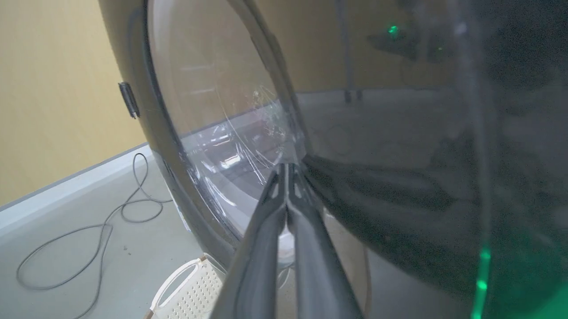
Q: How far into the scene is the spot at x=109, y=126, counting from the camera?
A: approximately 89.4 centimetres
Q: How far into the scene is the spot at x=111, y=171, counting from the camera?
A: approximately 96.4 centimetres
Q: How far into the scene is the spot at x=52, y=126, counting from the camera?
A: approximately 73.9 centimetres
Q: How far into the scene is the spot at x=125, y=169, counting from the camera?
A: approximately 100.0 centimetres
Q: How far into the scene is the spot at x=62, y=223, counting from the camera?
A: approximately 74.1 centimetres
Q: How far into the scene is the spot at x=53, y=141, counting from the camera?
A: approximately 75.7 centimetres
